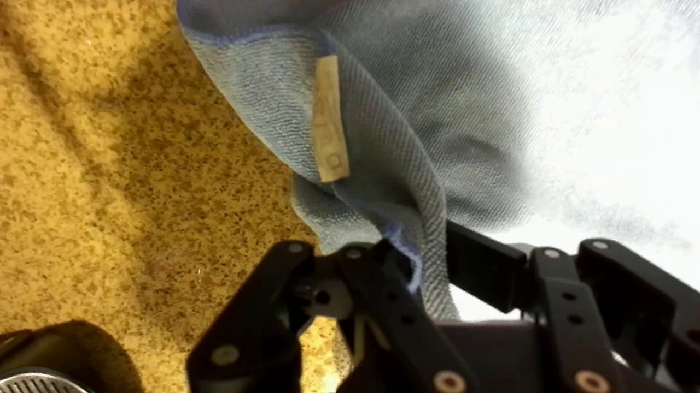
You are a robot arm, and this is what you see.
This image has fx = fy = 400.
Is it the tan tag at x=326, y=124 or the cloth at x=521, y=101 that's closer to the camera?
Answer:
It looks like the tan tag is nearer.
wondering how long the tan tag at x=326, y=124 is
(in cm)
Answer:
It's about 4.8 centimetres long.
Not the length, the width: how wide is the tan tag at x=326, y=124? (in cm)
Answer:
Around 1.2 centimetres across.
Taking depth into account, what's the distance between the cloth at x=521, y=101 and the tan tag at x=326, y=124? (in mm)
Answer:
About 131 millimetres.
